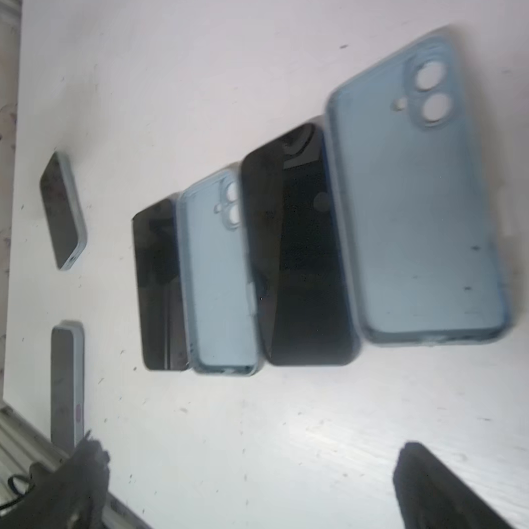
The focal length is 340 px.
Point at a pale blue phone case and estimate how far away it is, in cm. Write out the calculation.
Position in the image: (416, 223)
Edge pixels: (384, 60), (437, 342)
Size in pixels = √((437 - 384)² + (342 - 60)²) = 287 px
Physical size ≈ 15.5 cm
Depth = focal length × physical size / size in pixels = 340 × 15.5 / 287 = 18.4 cm
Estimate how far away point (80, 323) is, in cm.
43.4
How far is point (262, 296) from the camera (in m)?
0.243
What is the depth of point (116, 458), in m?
0.366
